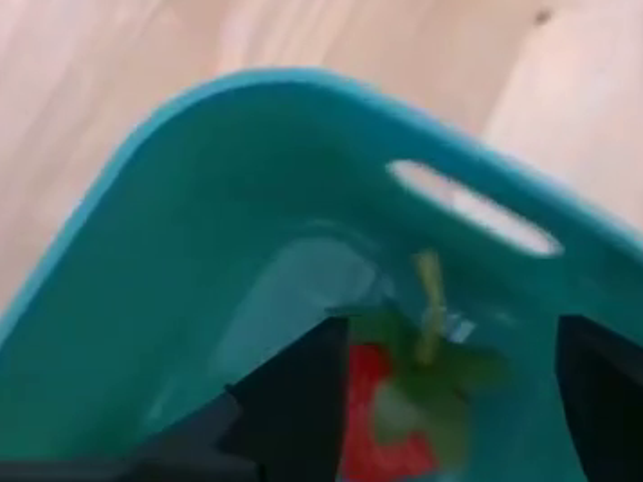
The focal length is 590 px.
In this picture, how far from the camera is the spot at pixel (x=153, y=164)?
a. 10 cm b. 18 cm
a

In this picture, how far from the camera is the spot at pixel (x=283, y=101)?
a. 3 cm b. 18 cm c. 5 cm d. 10 cm
d

In this picture, how far from the camera is the spot at pixel (x=107, y=400)?
a. 13 cm b. 7 cm c. 24 cm d. 44 cm
a

In this picture, how far from the camera is the spot at pixel (x=413, y=430)?
a. 12 cm b. 6 cm
a

